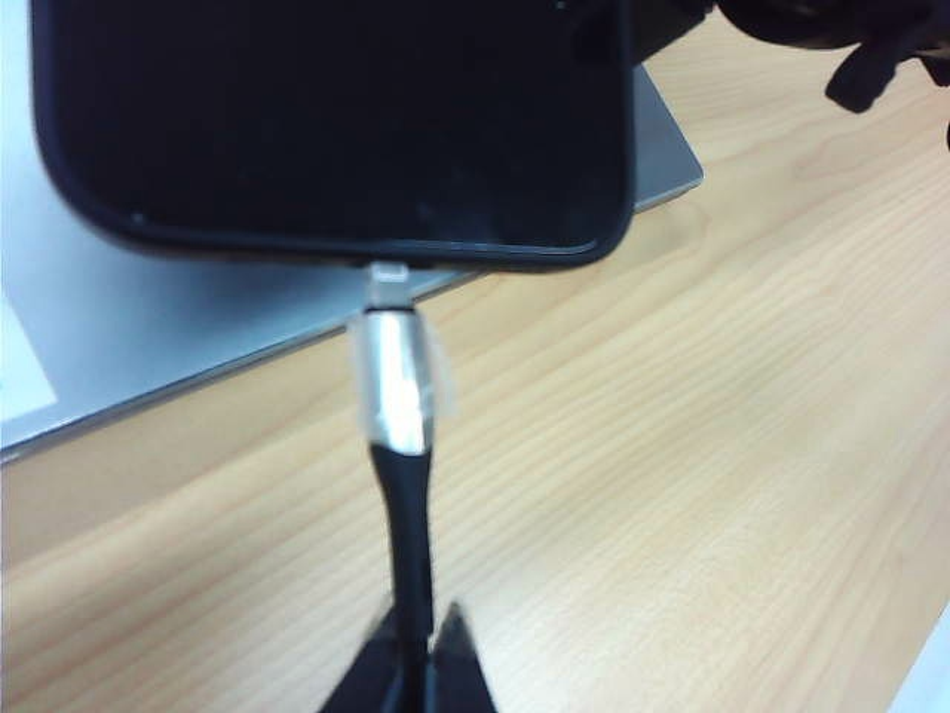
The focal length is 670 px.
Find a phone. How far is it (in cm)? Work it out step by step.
Position in the image: (334, 128)
Endpoints: (37, 135), (633, 135)
Size in pixels = 633 - 37 = 596 px
Physical size ~ 7.9 cm
Depth = focal length * physical size / size in pixels = 670 * 7.9 / 596 = 8.9 cm
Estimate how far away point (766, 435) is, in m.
0.256
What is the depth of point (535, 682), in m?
0.175
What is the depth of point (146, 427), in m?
0.150
